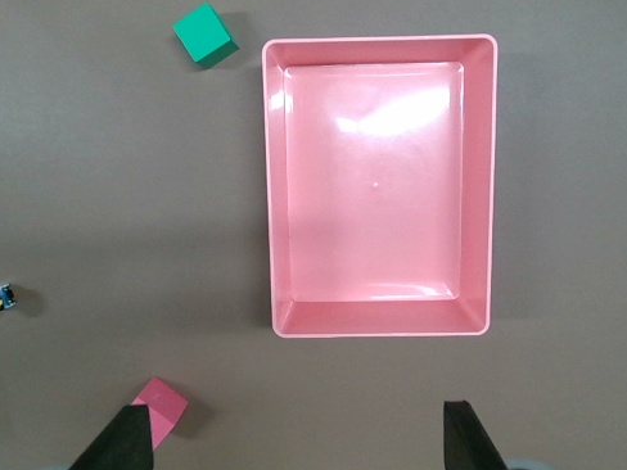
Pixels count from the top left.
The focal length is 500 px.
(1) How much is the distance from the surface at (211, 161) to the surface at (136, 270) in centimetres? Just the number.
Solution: 17.8
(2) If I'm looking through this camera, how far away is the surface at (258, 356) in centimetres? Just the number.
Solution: 67.5
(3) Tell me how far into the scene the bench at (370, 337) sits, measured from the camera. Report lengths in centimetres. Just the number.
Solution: no bench in view
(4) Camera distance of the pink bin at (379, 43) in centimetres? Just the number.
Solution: 51.2
